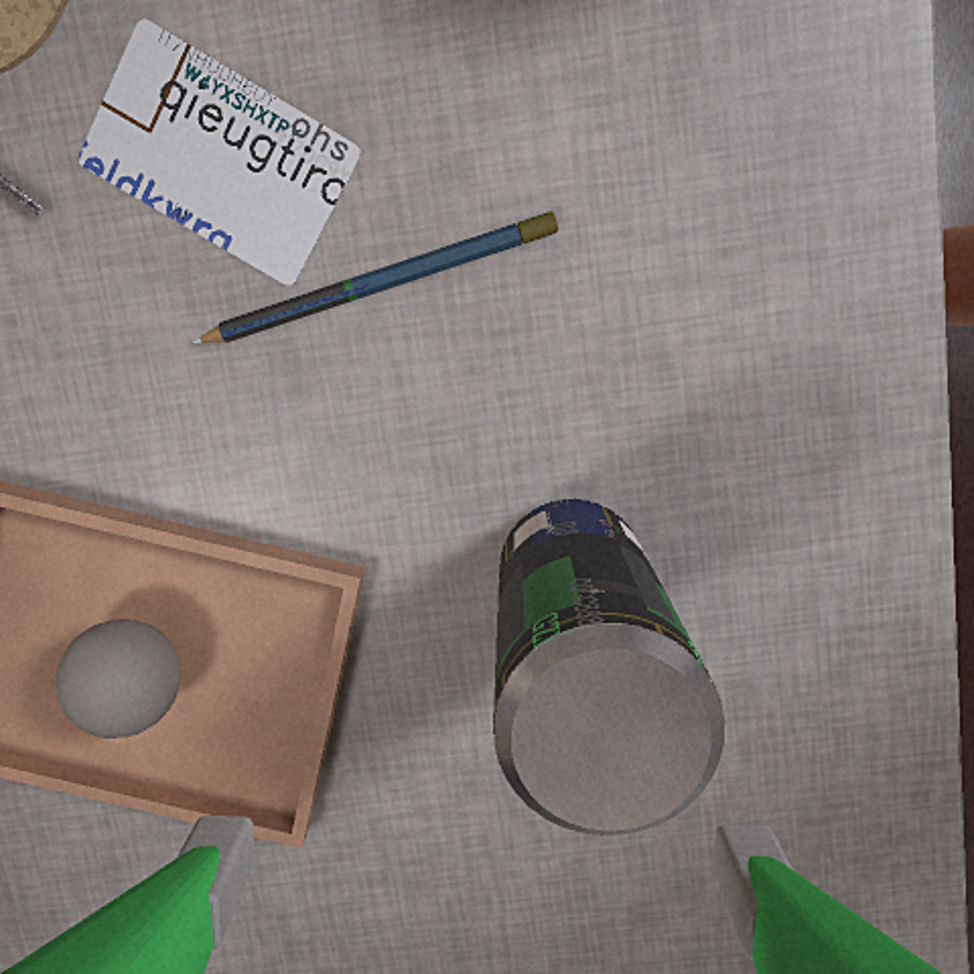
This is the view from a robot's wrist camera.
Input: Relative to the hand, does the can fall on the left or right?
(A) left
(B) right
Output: (B) right
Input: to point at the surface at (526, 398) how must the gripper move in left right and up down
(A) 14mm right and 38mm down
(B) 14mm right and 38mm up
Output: (B) 14mm right and 38mm up
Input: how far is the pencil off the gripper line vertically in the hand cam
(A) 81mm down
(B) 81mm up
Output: (B) 81mm up
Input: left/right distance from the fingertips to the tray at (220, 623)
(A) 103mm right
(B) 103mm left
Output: (B) 103mm left
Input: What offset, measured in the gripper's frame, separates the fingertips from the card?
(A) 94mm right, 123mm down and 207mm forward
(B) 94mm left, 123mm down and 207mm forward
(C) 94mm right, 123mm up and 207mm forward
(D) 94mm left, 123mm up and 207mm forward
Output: (D) 94mm left, 123mm up and 207mm forward
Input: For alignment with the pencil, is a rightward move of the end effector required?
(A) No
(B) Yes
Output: (A) No
